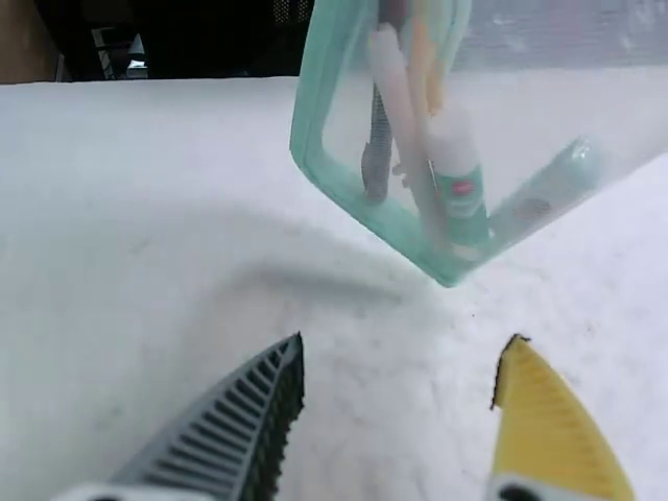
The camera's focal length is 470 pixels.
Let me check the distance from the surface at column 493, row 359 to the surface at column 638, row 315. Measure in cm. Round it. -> 11cm
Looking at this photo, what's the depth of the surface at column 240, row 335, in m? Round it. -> That's 0.27m.
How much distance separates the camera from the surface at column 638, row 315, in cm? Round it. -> About 30cm.
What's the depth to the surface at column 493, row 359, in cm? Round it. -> It's about 27cm away.
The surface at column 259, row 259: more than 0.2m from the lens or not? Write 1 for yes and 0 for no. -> 1
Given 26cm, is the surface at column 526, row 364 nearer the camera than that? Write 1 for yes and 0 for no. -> 1
